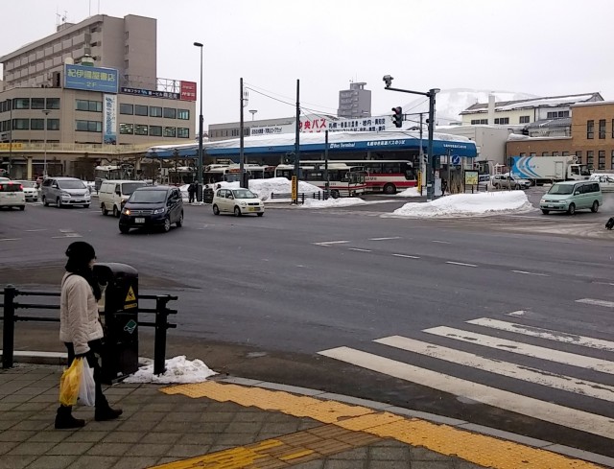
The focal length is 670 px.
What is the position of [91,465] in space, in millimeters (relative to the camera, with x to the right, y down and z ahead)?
(-1557, 1672, 4871)

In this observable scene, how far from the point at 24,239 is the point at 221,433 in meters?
19.6

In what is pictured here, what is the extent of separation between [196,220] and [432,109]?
58.9 ft

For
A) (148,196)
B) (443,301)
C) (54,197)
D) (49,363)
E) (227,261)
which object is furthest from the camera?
(54,197)

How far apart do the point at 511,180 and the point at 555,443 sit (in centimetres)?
7188

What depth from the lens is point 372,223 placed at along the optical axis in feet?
102

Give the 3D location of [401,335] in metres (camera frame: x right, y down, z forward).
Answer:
(1.29, 1.37, 9.19)

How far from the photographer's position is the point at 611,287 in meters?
13.0

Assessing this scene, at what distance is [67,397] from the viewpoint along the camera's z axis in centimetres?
555

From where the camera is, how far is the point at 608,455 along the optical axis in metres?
5.15

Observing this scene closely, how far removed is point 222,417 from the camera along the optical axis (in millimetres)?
5879

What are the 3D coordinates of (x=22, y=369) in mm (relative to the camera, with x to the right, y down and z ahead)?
(-3268, 1554, 7738)

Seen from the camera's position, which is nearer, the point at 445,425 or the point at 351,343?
the point at 445,425

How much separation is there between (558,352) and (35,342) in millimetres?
6901

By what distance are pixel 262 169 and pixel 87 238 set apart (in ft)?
171

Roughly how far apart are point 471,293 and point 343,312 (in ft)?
9.49

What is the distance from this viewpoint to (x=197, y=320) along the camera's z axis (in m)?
10.5

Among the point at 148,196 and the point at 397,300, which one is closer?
the point at 397,300

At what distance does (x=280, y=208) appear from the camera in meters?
45.8

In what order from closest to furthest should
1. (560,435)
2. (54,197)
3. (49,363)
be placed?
(560,435), (49,363), (54,197)

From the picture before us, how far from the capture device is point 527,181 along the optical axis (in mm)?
77562

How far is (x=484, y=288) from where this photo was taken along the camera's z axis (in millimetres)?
12891

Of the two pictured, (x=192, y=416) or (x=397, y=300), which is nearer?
(x=192, y=416)
